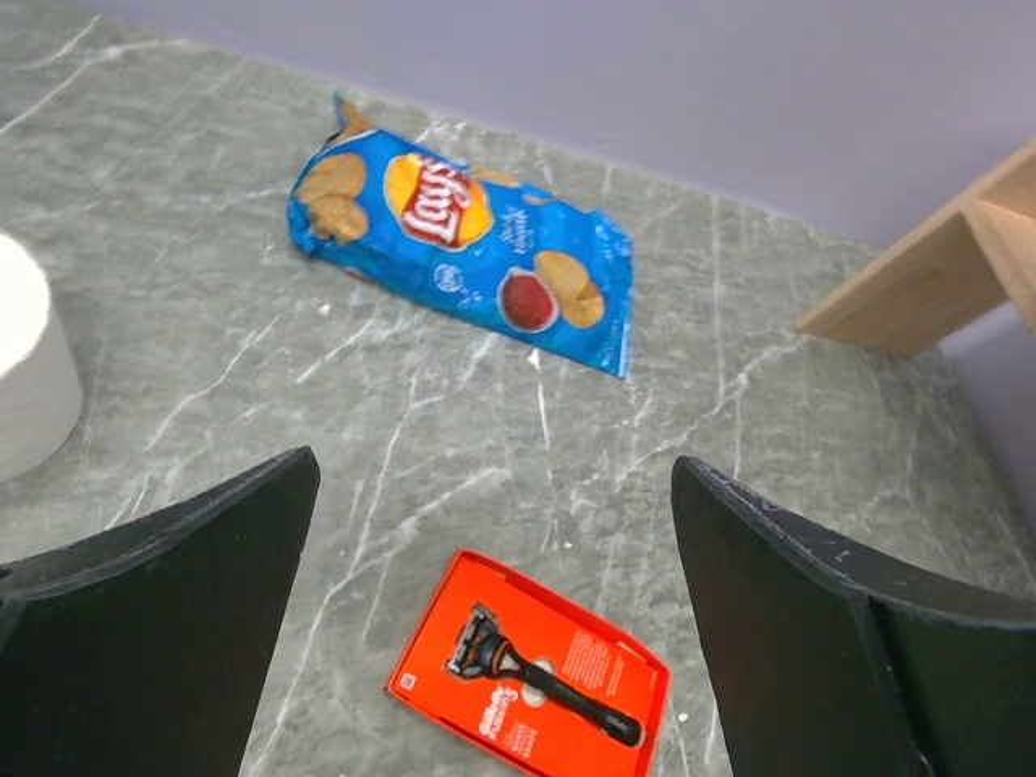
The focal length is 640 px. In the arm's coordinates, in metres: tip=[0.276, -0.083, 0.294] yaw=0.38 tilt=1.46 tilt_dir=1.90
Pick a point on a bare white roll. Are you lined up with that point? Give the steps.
Bare white roll: at (41, 392)
Going straight down, the gripper lands at: (312, 658)
Gap right in the image ≈ -0.166 m
Gap up in the image ≈ 0.106 m
Image right, in the arm's axes = (cos(yaw), sin(yaw)) = (cos(0.38), sin(0.38)) = (0.929, 0.371)
Image up, in the arm's axes = (-sin(yaw), cos(yaw)) = (-0.371, 0.929)
Move = gap right × image right + gap up × image up = -0.166 × (0.929, 0.371) + 0.106 × (-0.371, 0.929) = (-0.194, 0.037) m
Goal = tip + move = (0.276, -0.083) + (-0.194, 0.037) = (0.082, -0.046) m
Distance to move = √((-0.194)² + 0.037²) = 0.197 m
Lined up (within 0.02 m)? 0.197 ≥ 0.02, so no
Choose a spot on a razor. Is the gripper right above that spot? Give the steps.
Razor: at (483, 654)
Going straight down, the gripper lands at: (312, 658)
Gap right in the image ≈ 0.100 m
Gap up in the image ≈ 0.007 m
Image right, in the arm's axes = (cos(yaw), sin(yaw)) = (cos(0.38), sin(0.38)) = (0.929, 0.371)
Image up, in the arm's axes = (-sin(yaw), cos(yaw)) = (-0.371, 0.929)
Move = gap right × image right + gap up × image up = 0.100 × (0.929, 0.371) + 0.007 × (-0.371, 0.929) = (0.090, 0.044) m
Goal = tip + move = (0.276, -0.083) + (0.090, 0.044) = (0.366, -0.039) m
Distance to move = √(0.090² + 0.044²) = 0.100 m
Lined up (within 0.02 m)? 0.100 ≥ 0.02, so no
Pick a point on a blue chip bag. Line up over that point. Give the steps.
Blue chip bag: at (473, 243)
Going straight down, the gripper lands at: (312, 658)
Gap right in the image ≈ 0.068 m
Gap up in the image ≈ 0.324 m
Image right, in the arm's axes = (cos(yaw), sin(yaw)) = (cos(0.38), sin(0.38)) = (0.929, 0.371)
Image up, in the arm's axes = (-sin(yaw), cos(yaw)) = (-0.371, 0.929)
Move = gap right × image right + gap up × image up = 0.068 × (0.929, 0.371) + 0.324 × (-0.371, 0.929) = (-0.057, 0.326) m
Goal = tip + move = (0.276, -0.083) + (-0.057, 0.326) = (0.219, 0.243) m
Distance to move = √((-0.057)² + 0.326²) = 0.331 m
Lined up before the move (within 0.02 m)? 0.331 ≥ 0.02, so no
